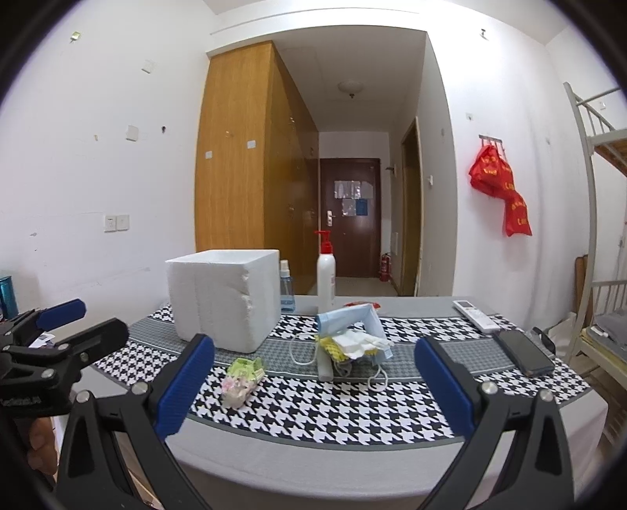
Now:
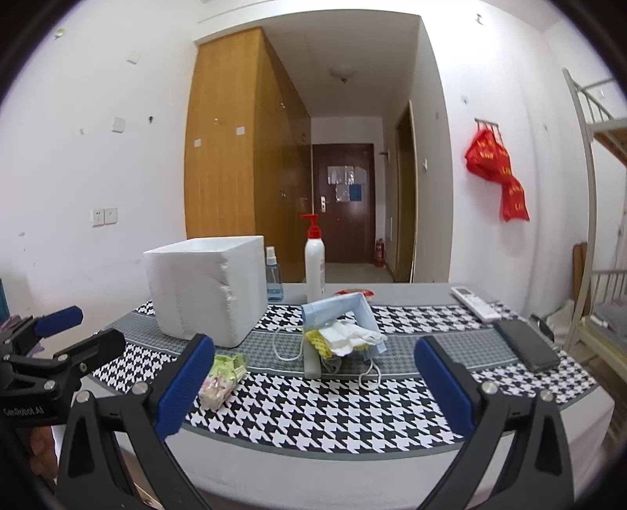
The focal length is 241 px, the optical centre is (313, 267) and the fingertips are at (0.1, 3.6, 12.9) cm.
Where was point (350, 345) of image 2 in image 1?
[362, 349]
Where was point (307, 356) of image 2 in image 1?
[320, 361]
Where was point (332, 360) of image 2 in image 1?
[344, 364]
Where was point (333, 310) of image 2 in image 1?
[345, 319]
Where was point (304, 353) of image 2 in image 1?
[318, 358]
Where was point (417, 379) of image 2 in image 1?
[420, 383]
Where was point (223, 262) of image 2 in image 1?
[245, 273]
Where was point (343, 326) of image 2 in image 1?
[354, 333]
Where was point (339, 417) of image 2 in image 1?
[351, 414]
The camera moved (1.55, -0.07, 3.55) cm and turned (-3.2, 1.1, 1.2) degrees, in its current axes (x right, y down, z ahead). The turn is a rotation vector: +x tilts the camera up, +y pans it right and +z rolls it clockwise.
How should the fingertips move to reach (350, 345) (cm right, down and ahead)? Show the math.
Same point in image 1: (362, 349)
Lens distortion: too large to triangulate
Estimated depth ≈ 25.5 cm
Right of the camera ≈ 4.1 cm
Down from the camera ≈ 8.7 cm
From the fingertips = (right, down, depth) - fingertips = (4.1, 8.7, 25.5) - (0.1, 3.6, 12.9) = (4.0, 5.1, 12.6) cm
Is that point where the fingertips would close? no
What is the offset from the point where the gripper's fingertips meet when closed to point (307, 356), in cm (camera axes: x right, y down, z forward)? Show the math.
Same point in image 1: (320, 361)
Lens distortion: too large to triangulate
Estimated depth ≈ 33.2 cm
Right of the camera ≈ -0.9 cm
Down from the camera ≈ 13.0 cm
From the fingertips = (right, down, depth) - fingertips = (-0.9, 13.0, 33.2) - (0.1, 3.6, 12.9) = (-1.0, 9.4, 20.3) cm
Is that point where the fingertips would close? no
